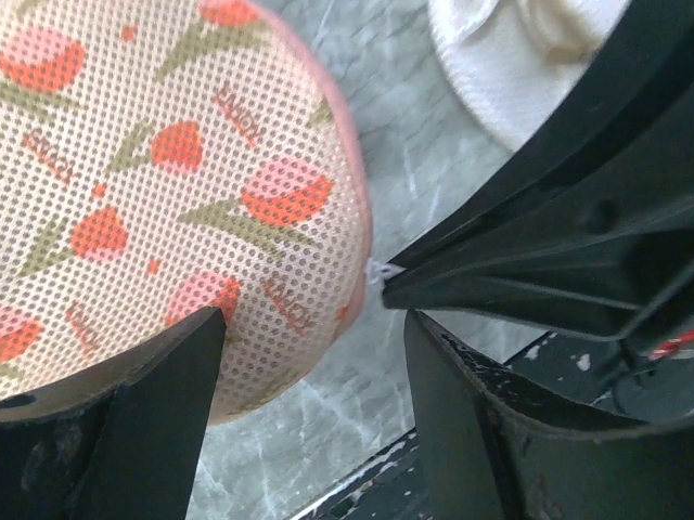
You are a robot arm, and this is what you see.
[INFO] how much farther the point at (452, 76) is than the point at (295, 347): 0.078 m
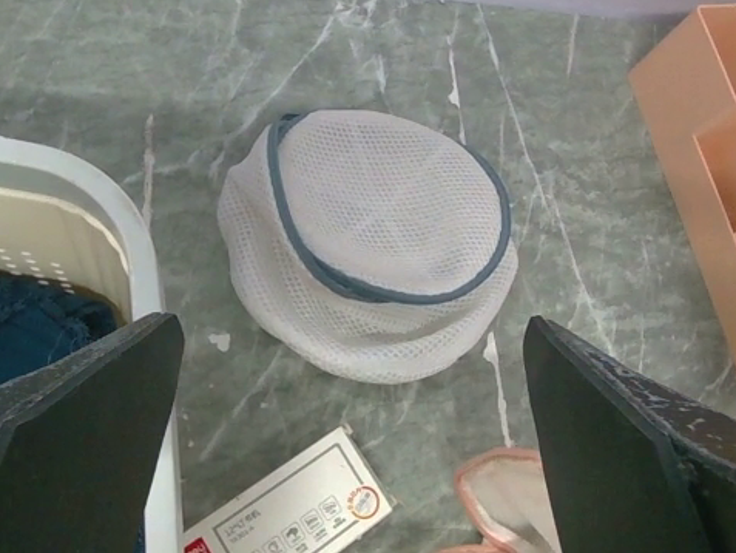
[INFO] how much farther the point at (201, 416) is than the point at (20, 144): 0.178 m
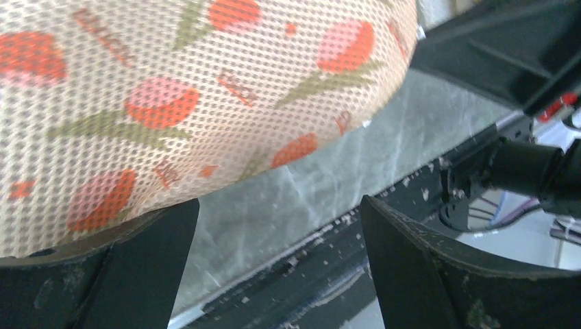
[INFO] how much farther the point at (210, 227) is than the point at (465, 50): 0.033 m
